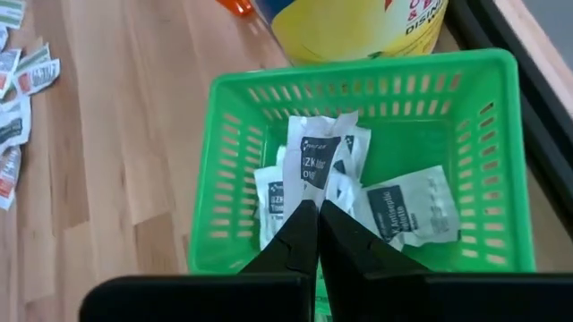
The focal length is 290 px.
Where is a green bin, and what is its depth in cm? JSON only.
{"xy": [434, 102], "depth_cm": 16.4}
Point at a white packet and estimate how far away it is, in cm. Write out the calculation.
Position in the image: (410, 200)
Endpoints: (376, 224), (453, 200)
Size in pixels = sqrt((453 - 376)^2 + (224 - 200)^2) = 81 px
True size ≈ 4.6 cm
Distance from the camera = focal length * true size / size in pixels = 290 * 4.6 / 81 = 16.5 cm
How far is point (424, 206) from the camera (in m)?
0.166
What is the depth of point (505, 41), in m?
0.163
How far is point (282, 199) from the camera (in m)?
0.177
